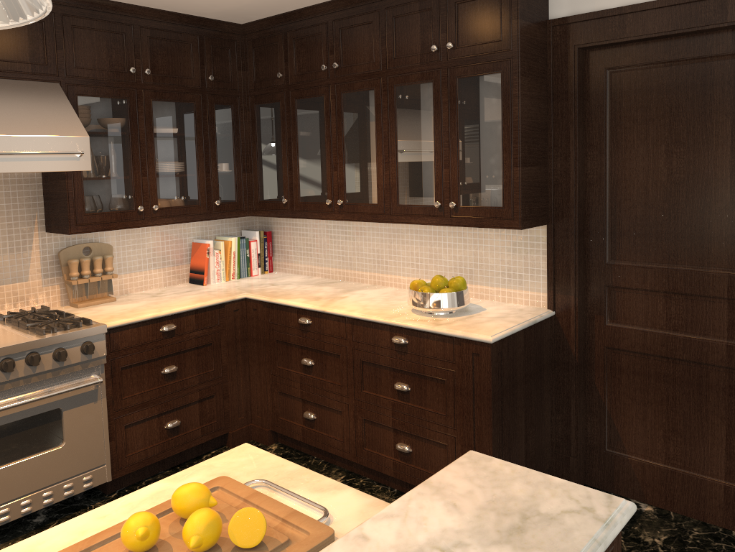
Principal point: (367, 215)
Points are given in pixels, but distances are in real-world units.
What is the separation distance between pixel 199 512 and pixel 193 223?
10.4 feet

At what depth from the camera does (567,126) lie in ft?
10.0

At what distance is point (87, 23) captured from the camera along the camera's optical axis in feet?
11.1

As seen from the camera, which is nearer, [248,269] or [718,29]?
[718,29]

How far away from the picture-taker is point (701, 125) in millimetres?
2768

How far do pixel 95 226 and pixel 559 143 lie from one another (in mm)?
2473

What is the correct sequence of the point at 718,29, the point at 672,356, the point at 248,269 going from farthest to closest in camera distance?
1. the point at 248,269
2. the point at 672,356
3. the point at 718,29

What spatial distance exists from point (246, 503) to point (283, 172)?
9.02 ft

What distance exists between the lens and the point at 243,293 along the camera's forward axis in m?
3.83

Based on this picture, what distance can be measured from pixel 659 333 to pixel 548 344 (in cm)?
52

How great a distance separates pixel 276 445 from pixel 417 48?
2.43 m

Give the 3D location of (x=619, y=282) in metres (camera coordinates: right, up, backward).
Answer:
(1.21, -0.32, -3.04)

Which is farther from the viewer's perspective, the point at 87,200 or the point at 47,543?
the point at 87,200

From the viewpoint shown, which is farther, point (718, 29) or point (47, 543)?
point (718, 29)

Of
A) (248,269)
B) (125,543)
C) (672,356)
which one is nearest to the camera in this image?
(125,543)

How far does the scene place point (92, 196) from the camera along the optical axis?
3431 millimetres

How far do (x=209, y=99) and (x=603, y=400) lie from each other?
2833 millimetres

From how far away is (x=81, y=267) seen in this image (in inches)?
141

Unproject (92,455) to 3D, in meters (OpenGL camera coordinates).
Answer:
(-1.36, -1.18, -3.14)

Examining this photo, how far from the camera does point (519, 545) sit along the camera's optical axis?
0.94m

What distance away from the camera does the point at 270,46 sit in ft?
13.1

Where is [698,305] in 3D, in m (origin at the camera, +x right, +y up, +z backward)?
(1.48, -0.40, -2.84)

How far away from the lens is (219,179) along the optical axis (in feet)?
13.3
